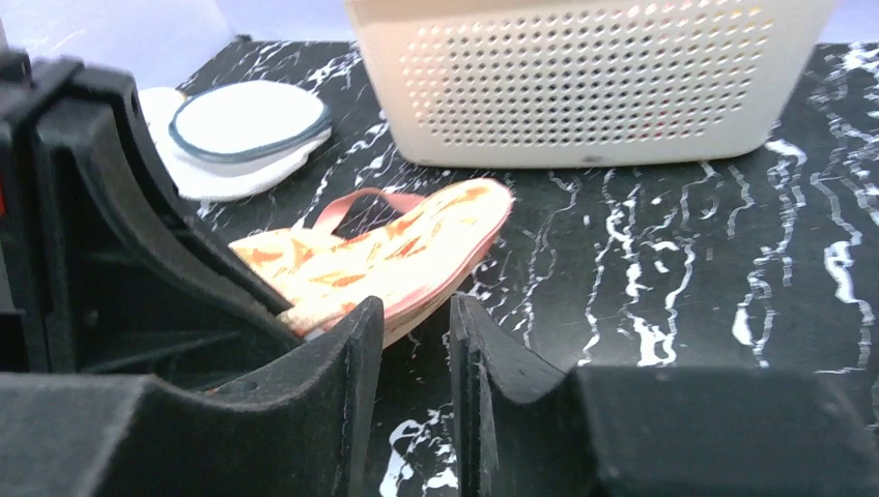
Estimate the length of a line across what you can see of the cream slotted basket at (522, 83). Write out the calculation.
True size ≈ 32.1 cm
Edge pixels: (372, 83), (795, 83)
Apparent size = 795 - 372 = 423 px
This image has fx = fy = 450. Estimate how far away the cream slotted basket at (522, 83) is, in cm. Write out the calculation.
Depth = focal length × true size / apparent size = 450 × 32.1 / 423 = 34.1 cm
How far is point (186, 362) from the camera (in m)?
0.16
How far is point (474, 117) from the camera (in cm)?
37.4
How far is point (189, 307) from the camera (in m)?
0.15
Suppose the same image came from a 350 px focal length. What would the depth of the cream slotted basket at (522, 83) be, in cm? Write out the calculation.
Depth = focal length × true size / apparent size = 350 × 32.1 / 423 = 26.6 cm
